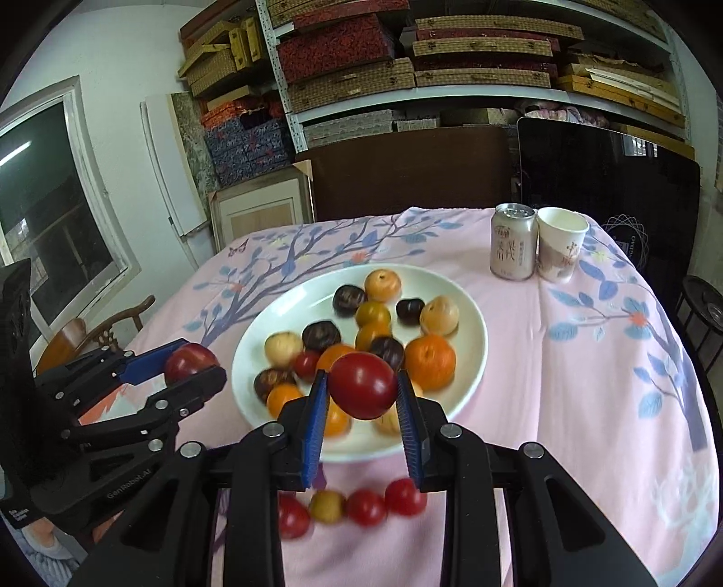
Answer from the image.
**Question:** Which one's further back, the spot at (311, 407) or the spot at (415, 249)?
a: the spot at (415, 249) b: the spot at (311, 407)
**Answer:** a

**Question:** Which one is more in the foreground, the spot at (534, 449) or the spot at (487, 190)?
a: the spot at (487, 190) b: the spot at (534, 449)
**Answer:** b

**Question:** From this vantage point, how far off is the spot at (176, 137)?
a: 19 inches b: 84 inches c: 40 inches
**Answer:** c

**Question:** Distance of the spot at (368, 88) from the lens?
a: 15 inches b: 33 inches c: 7 inches
**Answer:** b

**Question:** If I'm looking through this camera, how far away is the spot at (293, 370)?
a: 20 inches b: 39 inches c: 10 inches
**Answer:** c

**Question:** Between the spot at (293, 370) and the spot at (176, 137), what's the distance?
a: 61 inches b: 127 inches c: 42 inches d: 88 inches
**Answer:** a

